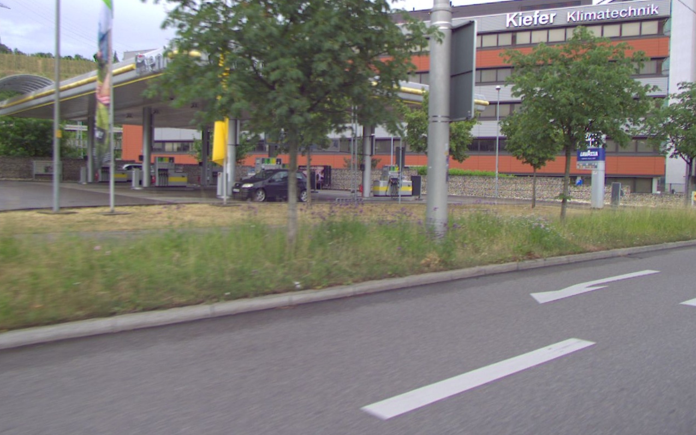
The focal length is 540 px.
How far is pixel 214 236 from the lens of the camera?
8.95m

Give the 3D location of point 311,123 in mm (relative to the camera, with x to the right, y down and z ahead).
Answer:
(-612, -1516, 8974)

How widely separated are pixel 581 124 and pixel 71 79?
23.7 m

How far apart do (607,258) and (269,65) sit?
29.7ft

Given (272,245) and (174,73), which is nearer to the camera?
(272,245)

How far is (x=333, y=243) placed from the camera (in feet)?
32.8

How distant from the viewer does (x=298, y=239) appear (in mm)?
9911

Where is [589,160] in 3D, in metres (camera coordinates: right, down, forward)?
(13.58, -3.17, 31.63)

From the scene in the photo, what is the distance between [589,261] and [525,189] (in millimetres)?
32732

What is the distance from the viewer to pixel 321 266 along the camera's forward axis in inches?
329

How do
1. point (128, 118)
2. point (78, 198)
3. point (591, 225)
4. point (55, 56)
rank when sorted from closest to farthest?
1. point (55, 56)
2. point (591, 225)
3. point (78, 198)
4. point (128, 118)

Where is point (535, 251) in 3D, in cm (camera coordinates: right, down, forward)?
(387, 68, 1165)

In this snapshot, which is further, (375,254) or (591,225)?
(591,225)

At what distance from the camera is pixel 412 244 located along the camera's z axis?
1056 centimetres

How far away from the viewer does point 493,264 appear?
34.1 ft

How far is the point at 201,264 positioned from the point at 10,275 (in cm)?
224

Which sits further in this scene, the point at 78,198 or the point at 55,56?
the point at 78,198

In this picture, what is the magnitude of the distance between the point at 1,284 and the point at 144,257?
99.6 inches

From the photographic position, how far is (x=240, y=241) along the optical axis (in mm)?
8188

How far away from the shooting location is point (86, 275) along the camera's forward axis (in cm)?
644

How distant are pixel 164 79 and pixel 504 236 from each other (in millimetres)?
8073

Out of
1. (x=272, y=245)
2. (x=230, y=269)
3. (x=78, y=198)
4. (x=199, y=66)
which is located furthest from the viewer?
(x=78, y=198)

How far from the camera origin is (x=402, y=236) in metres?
10.6
